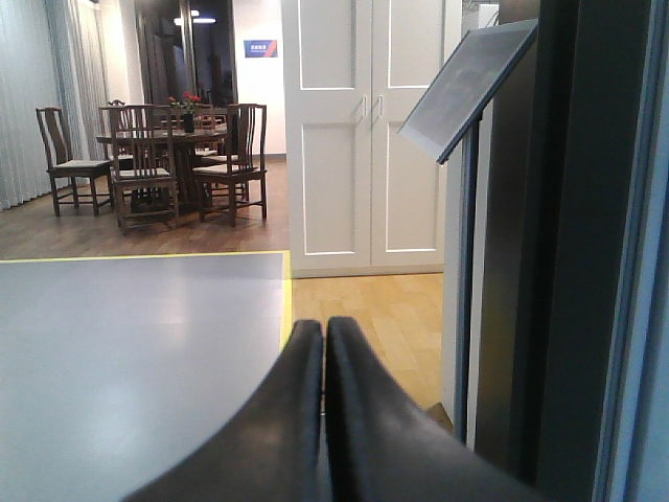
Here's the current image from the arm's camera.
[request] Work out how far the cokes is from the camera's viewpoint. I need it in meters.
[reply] not in this picture
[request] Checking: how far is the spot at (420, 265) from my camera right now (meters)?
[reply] 2.99
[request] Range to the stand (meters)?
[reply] 0.74
